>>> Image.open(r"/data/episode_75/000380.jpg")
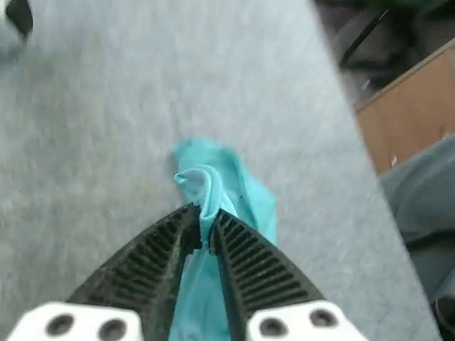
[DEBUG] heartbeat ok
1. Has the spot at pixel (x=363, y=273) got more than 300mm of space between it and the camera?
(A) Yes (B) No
(A) Yes
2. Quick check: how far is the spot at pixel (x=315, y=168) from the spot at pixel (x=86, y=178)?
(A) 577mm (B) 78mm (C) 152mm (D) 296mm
(D) 296mm
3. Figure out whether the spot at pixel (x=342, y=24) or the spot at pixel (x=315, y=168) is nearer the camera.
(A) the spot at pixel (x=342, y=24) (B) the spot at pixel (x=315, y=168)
(B) the spot at pixel (x=315, y=168)
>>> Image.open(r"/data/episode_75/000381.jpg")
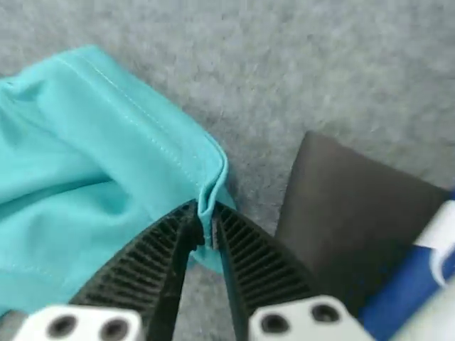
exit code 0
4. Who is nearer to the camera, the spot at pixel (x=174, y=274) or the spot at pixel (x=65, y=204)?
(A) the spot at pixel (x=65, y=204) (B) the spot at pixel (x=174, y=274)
(B) the spot at pixel (x=174, y=274)
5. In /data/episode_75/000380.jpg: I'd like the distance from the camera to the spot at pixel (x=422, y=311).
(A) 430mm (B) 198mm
(A) 430mm
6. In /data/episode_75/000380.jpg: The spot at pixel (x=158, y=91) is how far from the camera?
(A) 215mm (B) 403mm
(B) 403mm
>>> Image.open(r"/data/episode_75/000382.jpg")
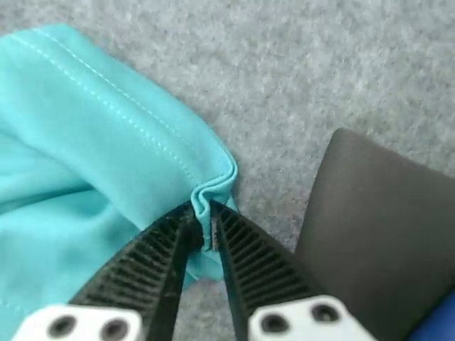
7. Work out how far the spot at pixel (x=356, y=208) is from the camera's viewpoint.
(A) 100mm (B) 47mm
(A) 100mm
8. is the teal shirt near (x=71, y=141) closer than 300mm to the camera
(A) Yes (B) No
(A) Yes
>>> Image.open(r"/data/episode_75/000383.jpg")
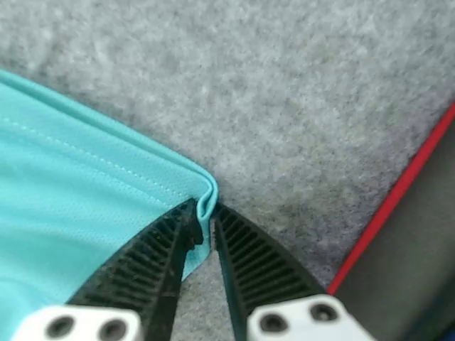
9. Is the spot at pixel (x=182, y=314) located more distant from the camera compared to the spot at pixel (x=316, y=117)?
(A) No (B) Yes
(B) Yes
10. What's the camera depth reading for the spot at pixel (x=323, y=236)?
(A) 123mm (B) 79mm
(A) 123mm
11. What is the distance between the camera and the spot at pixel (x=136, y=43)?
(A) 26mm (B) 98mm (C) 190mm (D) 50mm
(B) 98mm
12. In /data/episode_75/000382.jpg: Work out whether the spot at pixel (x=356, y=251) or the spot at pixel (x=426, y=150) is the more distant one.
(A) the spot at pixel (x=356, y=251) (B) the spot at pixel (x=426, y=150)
(B) the spot at pixel (x=426, y=150)
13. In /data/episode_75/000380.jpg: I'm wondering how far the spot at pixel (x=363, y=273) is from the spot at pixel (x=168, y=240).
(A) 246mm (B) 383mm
(B) 383mm
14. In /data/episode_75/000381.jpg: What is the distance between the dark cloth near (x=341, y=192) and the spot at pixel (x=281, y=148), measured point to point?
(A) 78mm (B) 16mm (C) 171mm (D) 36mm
(D) 36mm
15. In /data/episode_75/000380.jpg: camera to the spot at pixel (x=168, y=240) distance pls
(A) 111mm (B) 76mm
(A) 111mm
